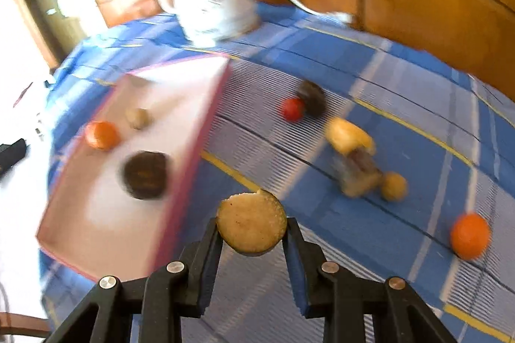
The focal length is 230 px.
Sweeping the dark fruit at (309, 92) closer to the small orange fruit at (103, 135): fingers go on which side of the dark fruit at (309, 92), left or right, in the camera view? Answer: right
If this photo were flipped top-to-bottom, on which side would the small orange fruit at (103, 135) appear, right or left? Answer: left
